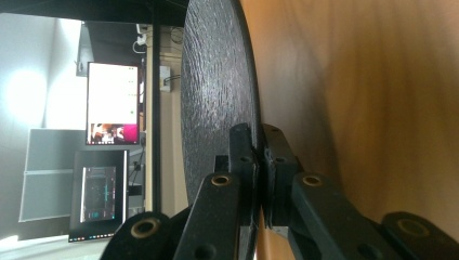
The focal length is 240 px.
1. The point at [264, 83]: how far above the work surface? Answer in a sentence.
Its height is 0.0 inches.
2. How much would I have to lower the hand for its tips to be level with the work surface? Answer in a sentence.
The drop is 2.8 inches.
